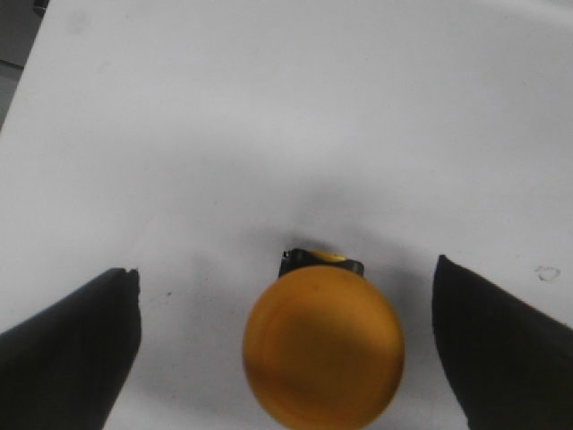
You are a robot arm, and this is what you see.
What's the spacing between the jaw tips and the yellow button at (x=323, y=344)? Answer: 0.015 metres
